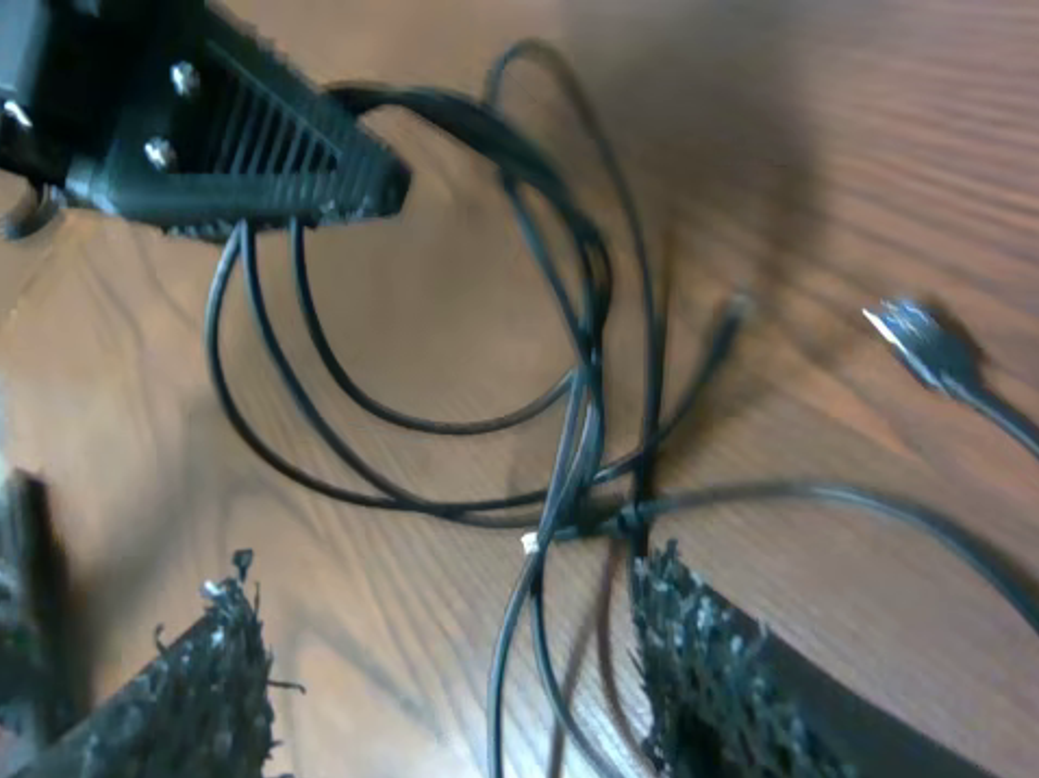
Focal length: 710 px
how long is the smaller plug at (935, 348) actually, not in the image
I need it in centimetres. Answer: 3.9 cm
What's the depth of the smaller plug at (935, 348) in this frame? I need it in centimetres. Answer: 21.4 cm
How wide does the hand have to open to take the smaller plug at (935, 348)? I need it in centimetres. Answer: 1.8 cm
